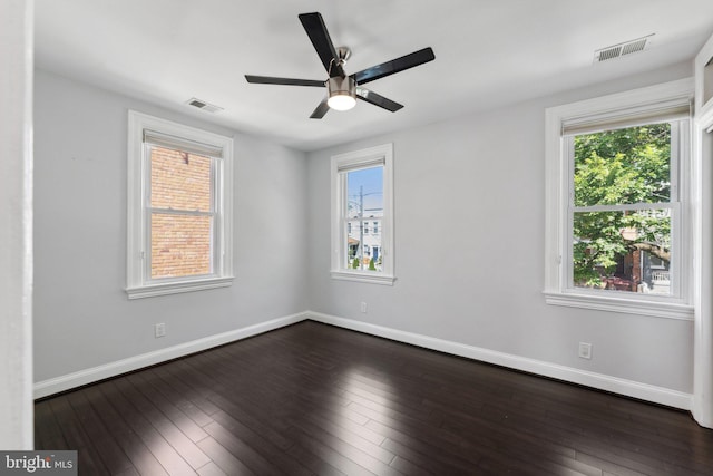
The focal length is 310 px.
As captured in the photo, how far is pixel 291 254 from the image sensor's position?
183 inches

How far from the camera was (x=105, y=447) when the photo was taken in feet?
6.43

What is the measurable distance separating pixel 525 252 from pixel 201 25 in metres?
3.23

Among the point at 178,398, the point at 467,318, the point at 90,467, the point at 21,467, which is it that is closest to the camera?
the point at 21,467

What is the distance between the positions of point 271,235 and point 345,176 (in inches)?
54.3

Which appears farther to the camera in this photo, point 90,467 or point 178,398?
point 178,398

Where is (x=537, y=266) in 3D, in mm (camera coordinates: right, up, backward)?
(1743, -279, -2965)

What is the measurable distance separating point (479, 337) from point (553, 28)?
2736mm

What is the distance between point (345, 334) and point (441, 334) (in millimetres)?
1289

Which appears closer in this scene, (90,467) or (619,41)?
(90,467)

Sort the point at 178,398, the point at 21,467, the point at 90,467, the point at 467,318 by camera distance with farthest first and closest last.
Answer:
the point at 467,318 → the point at 178,398 → the point at 90,467 → the point at 21,467

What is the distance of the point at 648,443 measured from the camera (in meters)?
2.03

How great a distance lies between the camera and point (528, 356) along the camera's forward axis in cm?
300

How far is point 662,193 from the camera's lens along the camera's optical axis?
2.52 m

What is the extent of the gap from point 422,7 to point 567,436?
9.60ft

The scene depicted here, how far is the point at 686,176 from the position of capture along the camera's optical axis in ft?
7.86

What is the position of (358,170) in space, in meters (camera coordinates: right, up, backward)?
(0.02, 0.96, -4.37)

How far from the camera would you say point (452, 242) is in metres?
3.46

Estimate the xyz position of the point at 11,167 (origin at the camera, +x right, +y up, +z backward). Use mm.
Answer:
(-301, 61, -269)

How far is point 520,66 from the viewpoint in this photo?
96.3 inches

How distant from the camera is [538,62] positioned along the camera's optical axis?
7.86 ft

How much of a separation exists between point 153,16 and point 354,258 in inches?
130

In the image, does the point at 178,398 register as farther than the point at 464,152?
No
